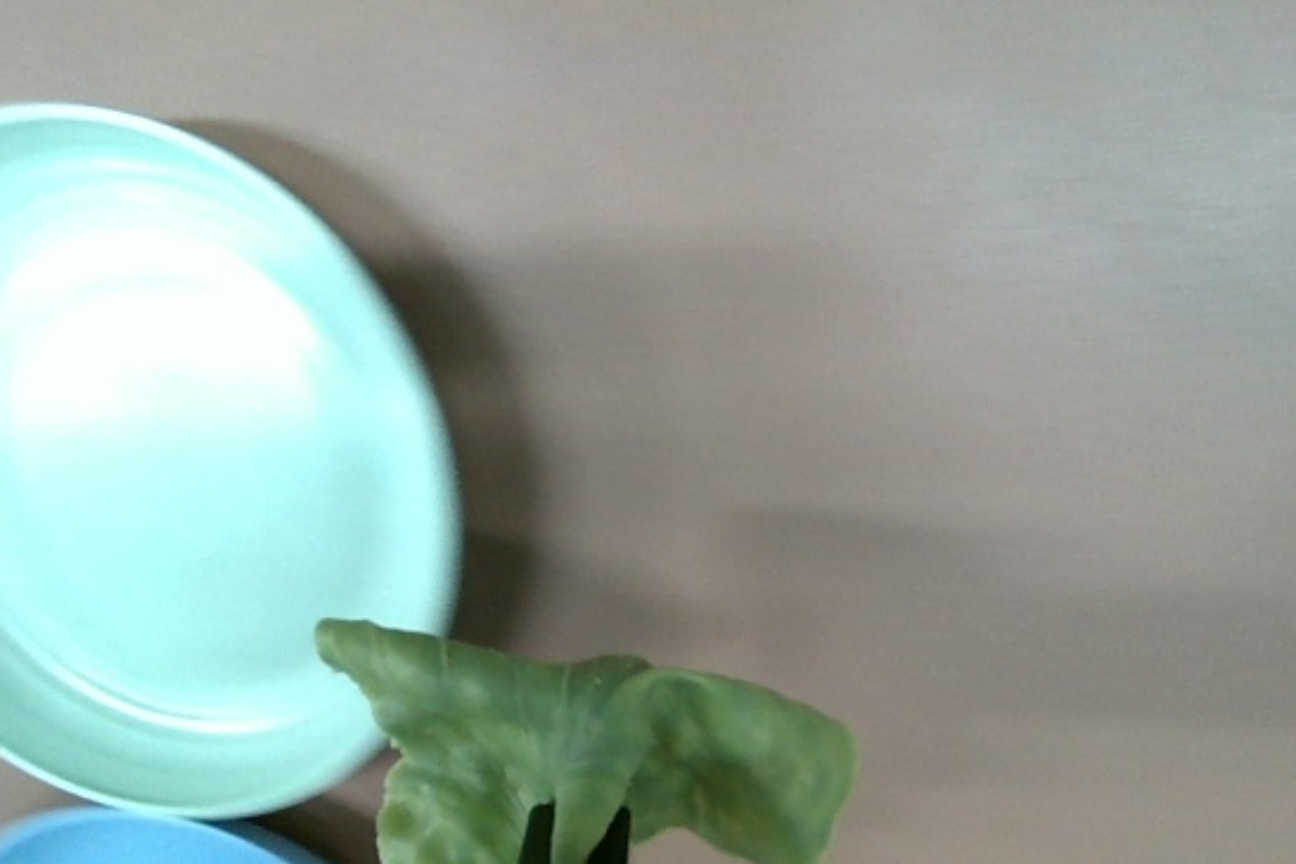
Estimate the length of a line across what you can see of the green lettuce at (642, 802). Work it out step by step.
Actual size ≈ 7.9 cm
Edge pixels: (391, 770), (832, 827)
Size in pixels = √((832 − 391)² + (827 − 770)²) = 445 px
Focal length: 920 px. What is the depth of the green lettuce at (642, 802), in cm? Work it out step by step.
Depth = focal length × actual size ÷ size in pixels = 920 × 7.9 ÷ 445 = 16.3 cm
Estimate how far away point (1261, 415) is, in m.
0.211
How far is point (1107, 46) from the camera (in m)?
0.197
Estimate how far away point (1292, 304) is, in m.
0.203
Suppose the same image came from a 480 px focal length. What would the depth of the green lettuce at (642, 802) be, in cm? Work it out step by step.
Depth = focal length × actual size ÷ size in pixels = 480 × 7.9 ÷ 445 = 8.5 cm
